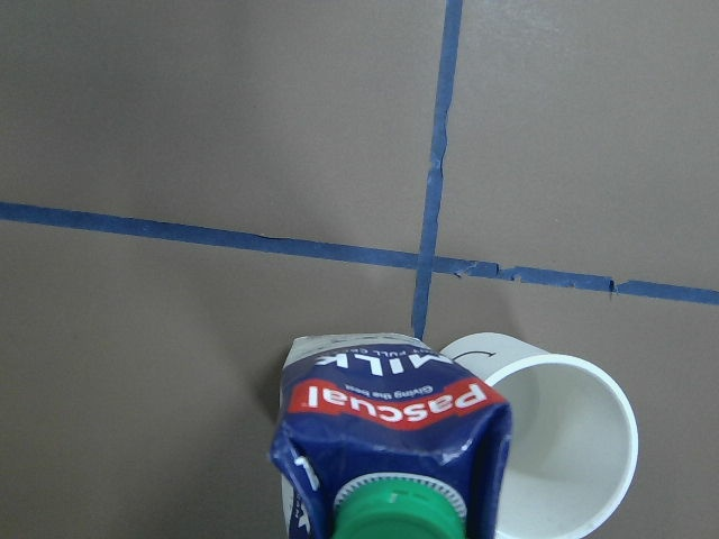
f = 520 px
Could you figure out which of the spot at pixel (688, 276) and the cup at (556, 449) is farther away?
The spot at pixel (688, 276).
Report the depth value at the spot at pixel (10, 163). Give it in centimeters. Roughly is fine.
29 cm.
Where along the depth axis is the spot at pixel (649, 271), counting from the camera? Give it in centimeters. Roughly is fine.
35 cm.
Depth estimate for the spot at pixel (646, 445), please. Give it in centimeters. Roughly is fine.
35 cm.
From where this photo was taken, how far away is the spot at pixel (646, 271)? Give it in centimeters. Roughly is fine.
35 cm.
